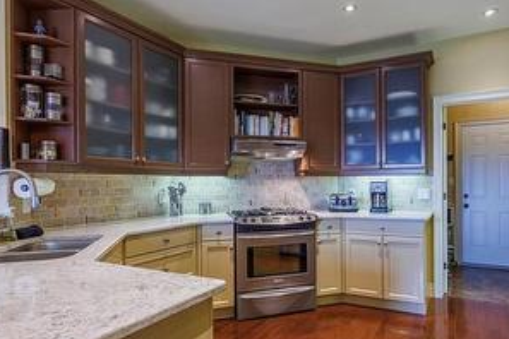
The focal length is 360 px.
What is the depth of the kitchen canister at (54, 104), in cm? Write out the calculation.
Edges: (54, 91), (54, 120)
Actual size: about 18.1 cm
Size in the image = 120 - 91 = 29 px
Distance = focal length * actual size / size in the image = 360 * 18.1 / 29 = 224.7 cm
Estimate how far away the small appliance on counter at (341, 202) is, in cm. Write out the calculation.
Edges: (328, 202), (358, 202)
Actual size: about 31.1 cm
Size in the image = 358 - 328 = 30 px
Distance = focal length * actual size / size in the image = 360 * 31.1 / 30 = 373.2 cm
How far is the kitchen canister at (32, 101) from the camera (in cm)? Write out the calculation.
Edges: (31, 83), (31, 119)
Actual size: about 21.4 cm
Size in the image = 119 - 83 = 36 px
Distance = focal length * actual size / size in the image = 360 * 21.4 / 36 = 214.0 cm
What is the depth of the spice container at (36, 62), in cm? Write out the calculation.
Edges: (35, 43), (35, 76)
Actual size: about 19.9 cm
Size in the image = 76 - 43 = 33 px
Distance = focal length * actual size / size in the image = 360 * 19.9 / 33 = 217.1 cm
